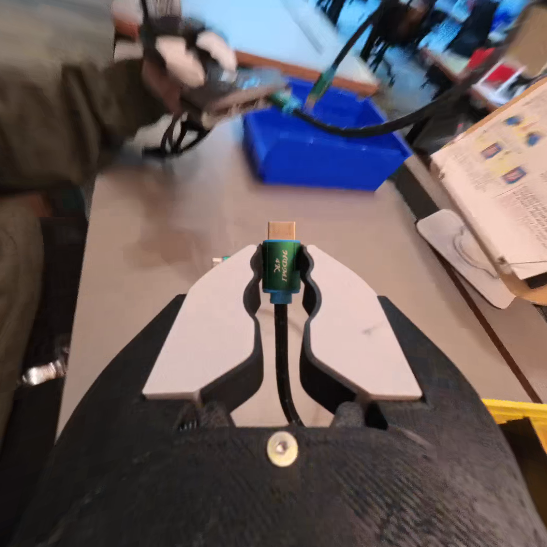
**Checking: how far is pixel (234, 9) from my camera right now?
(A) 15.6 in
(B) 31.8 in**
B

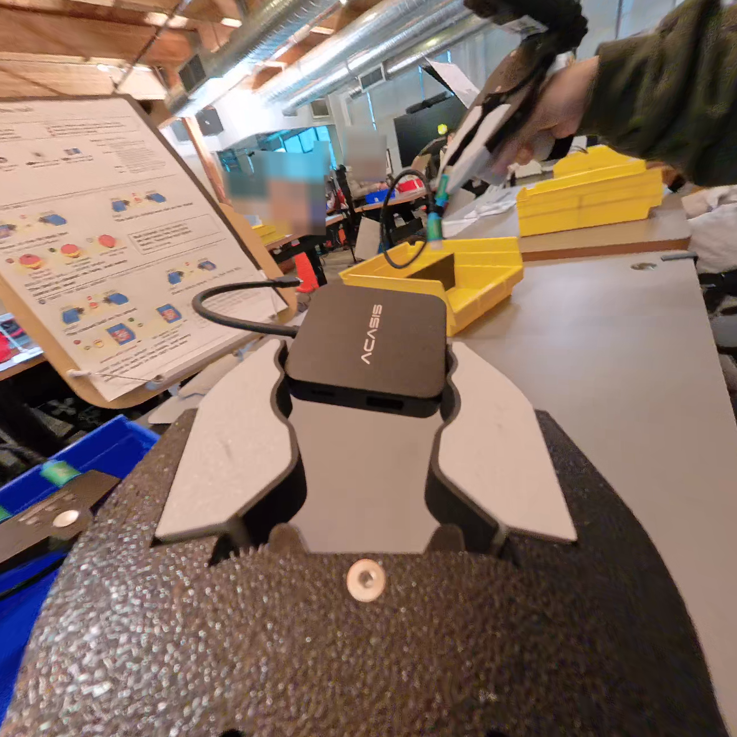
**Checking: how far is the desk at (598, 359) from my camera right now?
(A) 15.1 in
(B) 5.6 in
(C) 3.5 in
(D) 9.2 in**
A

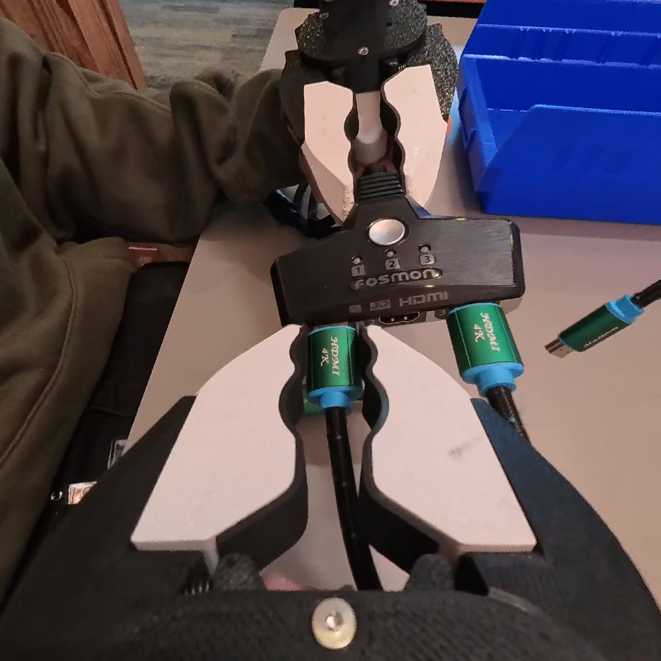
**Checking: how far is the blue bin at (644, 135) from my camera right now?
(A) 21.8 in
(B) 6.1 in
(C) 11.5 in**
C

